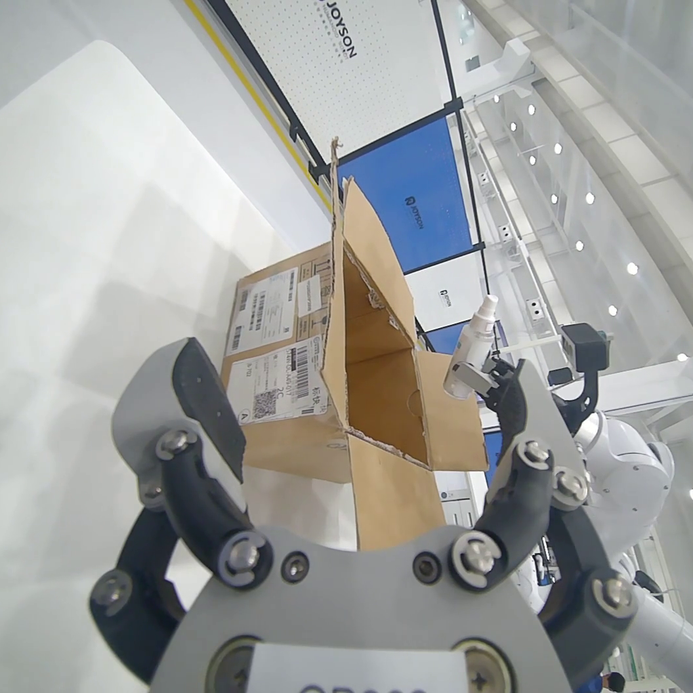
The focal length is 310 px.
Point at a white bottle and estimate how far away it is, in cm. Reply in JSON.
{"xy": [475, 340], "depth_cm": 38.1}
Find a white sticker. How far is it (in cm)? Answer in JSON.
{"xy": [273, 386], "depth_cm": 31.6}
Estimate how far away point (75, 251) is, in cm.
24.6
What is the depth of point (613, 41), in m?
4.600
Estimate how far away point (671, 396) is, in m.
5.216
